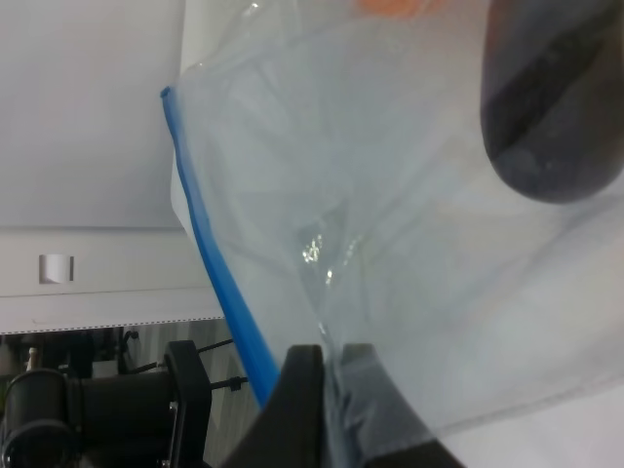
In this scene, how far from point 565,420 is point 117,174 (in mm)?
780

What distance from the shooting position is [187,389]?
0.598 meters

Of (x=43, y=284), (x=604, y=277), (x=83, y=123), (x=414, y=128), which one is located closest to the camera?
(x=604, y=277)

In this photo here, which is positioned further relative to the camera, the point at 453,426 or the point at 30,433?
the point at 30,433

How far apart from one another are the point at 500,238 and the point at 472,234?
0.018 meters

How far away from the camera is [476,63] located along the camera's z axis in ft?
0.991

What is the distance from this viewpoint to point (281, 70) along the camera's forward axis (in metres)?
0.506

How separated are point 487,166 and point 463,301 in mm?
70

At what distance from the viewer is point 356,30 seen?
0.399 m

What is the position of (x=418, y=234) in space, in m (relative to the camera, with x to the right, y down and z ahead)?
(0.062, -0.002, 0.335)

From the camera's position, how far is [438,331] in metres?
0.318

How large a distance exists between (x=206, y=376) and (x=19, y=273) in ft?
3.544

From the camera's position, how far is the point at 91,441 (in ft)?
1.868

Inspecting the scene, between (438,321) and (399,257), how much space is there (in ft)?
0.158

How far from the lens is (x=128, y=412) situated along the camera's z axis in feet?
1.931

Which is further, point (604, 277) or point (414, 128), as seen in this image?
point (414, 128)

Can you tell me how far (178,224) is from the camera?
965 millimetres

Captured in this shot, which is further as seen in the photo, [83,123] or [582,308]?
[83,123]

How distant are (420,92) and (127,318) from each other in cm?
143.8

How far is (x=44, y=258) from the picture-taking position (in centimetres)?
150.0

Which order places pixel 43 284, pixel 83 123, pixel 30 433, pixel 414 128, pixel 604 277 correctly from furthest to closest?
pixel 43 284, pixel 83 123, pixel 30 433, pixel 414 128, pixel 604 277

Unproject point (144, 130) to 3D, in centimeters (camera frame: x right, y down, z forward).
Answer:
(-24.3, -15.8, 87.1)

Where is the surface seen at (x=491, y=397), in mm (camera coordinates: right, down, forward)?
(88, 77, 286)
